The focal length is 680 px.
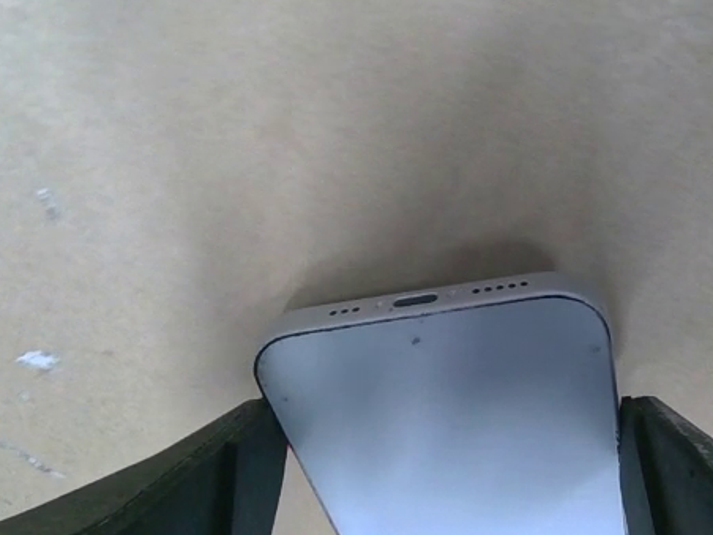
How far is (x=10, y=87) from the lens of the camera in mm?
124

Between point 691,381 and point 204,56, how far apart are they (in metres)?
0.127

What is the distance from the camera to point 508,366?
12.7 centimetres

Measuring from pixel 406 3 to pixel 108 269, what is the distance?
0.247ft

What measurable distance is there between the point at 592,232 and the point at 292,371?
0.066 m

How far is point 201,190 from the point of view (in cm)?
13.2

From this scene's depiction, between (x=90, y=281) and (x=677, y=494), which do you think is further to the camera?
(x=90, y=281)

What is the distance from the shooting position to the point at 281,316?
14.1cm

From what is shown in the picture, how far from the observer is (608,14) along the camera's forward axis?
0.369ft

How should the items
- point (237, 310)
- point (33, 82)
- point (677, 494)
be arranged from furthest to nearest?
point (237, 310)
point (33, 82)
point (677, 494)

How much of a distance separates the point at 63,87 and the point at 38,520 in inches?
2.73

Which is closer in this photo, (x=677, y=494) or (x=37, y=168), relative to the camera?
(x=677, y=494)

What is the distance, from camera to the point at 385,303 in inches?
5.21

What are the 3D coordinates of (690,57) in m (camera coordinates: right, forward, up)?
(0.060, 0.115, 0.038)

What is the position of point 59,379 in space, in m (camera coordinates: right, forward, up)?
(-0.061, 0.156, -0.024)

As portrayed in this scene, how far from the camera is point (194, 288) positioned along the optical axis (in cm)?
14.3

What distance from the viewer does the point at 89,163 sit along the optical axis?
0.131m

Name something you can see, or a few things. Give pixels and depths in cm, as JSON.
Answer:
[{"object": "phone", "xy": [459, 466], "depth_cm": 14.5}]
